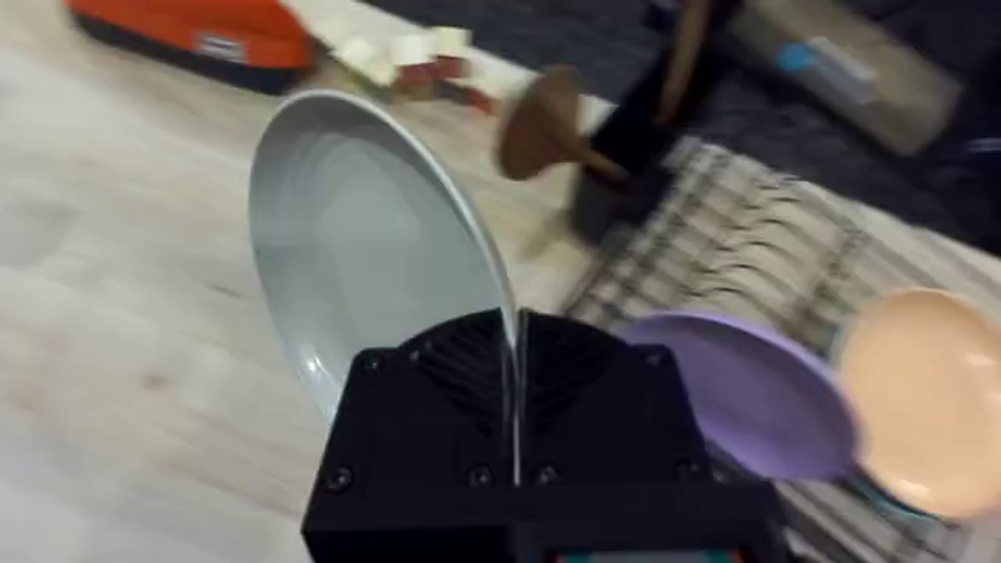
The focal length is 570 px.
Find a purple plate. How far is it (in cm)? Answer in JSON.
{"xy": [757, 390], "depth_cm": 39.9}
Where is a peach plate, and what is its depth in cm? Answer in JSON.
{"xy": [923, 398], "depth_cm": 46.3}
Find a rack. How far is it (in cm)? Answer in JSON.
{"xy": [735, 249], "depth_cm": 53.8}
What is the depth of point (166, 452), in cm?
42.6
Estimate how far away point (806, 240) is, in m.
0.55
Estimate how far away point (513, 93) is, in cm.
55.3
